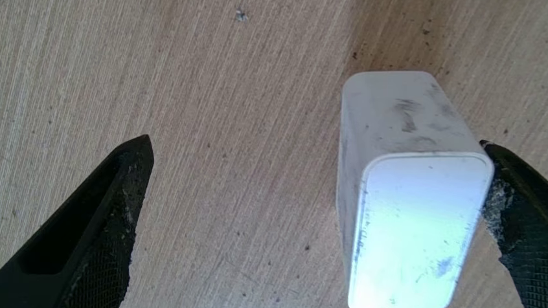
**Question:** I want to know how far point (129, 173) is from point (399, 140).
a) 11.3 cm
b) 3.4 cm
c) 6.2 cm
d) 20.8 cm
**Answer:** c)

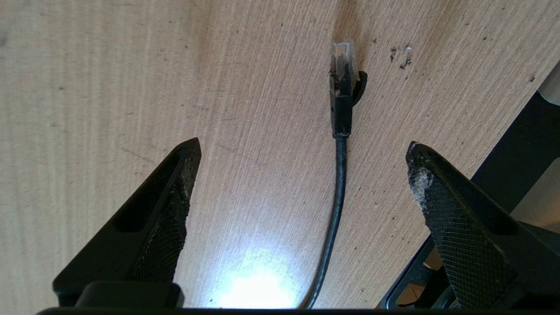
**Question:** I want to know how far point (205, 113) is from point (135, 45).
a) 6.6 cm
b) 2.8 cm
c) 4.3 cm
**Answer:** c)

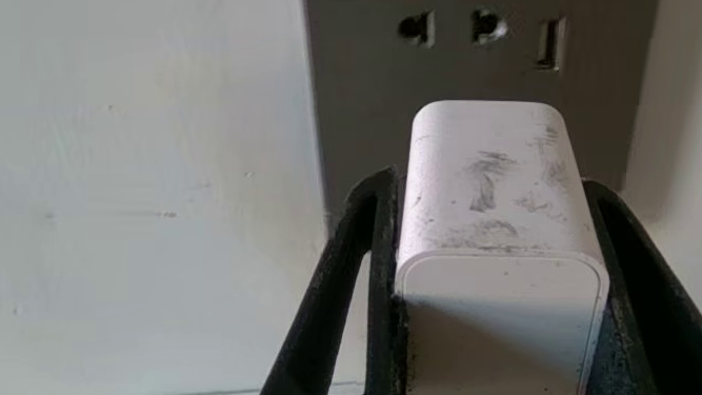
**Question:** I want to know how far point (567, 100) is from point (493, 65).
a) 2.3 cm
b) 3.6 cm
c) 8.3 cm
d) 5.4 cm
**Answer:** a)

